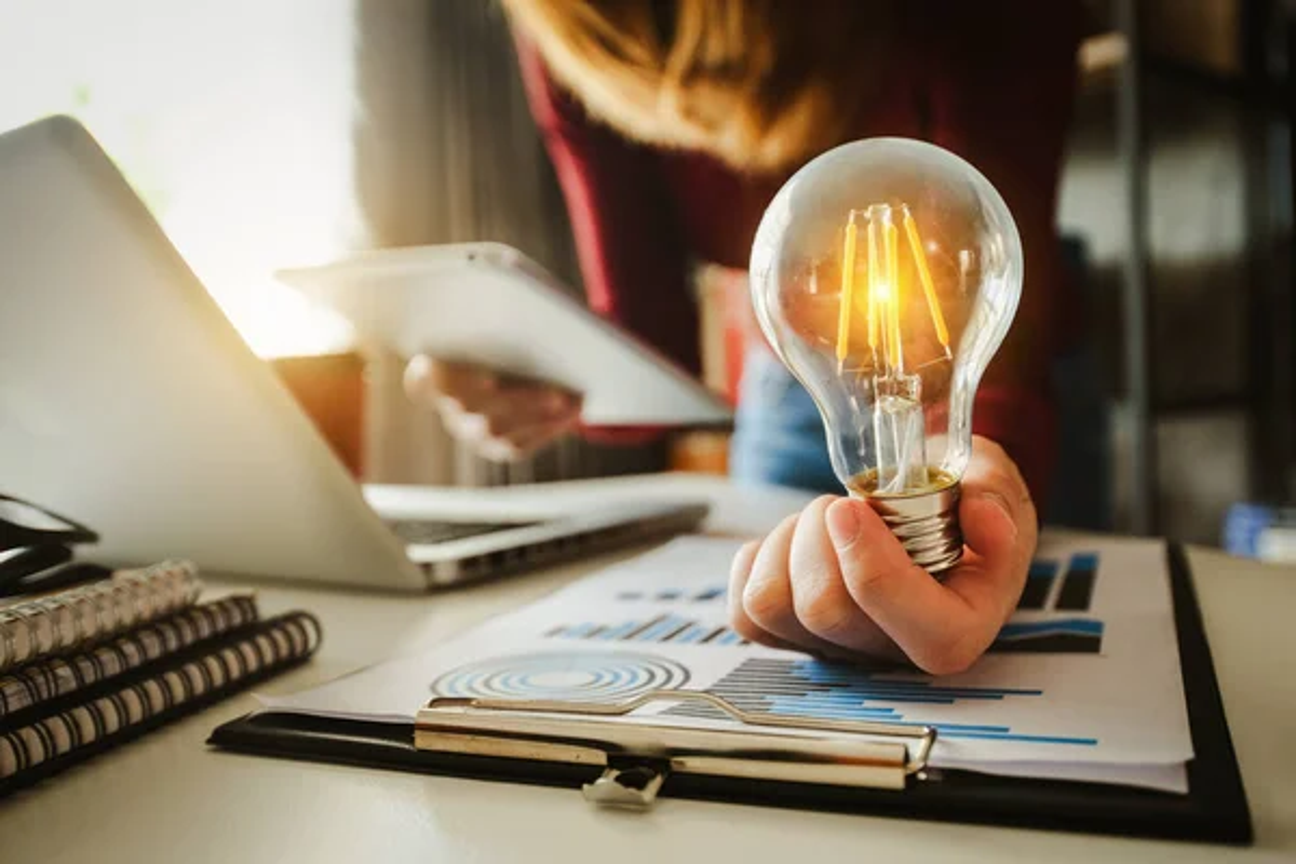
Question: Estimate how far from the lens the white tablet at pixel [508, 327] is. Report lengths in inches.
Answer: Roughly 29.5 in.

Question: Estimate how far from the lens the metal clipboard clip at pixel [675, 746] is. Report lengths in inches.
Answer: Roughly 13.7 in.

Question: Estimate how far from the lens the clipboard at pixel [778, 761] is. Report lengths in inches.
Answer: Roughly 13.4 in.

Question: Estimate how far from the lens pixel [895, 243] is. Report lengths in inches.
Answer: Roughly 15.8 in.

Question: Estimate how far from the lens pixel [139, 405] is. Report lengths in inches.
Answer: Roughly 19.9 in.

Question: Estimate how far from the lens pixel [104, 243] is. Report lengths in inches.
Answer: Roughly 18.0 in.

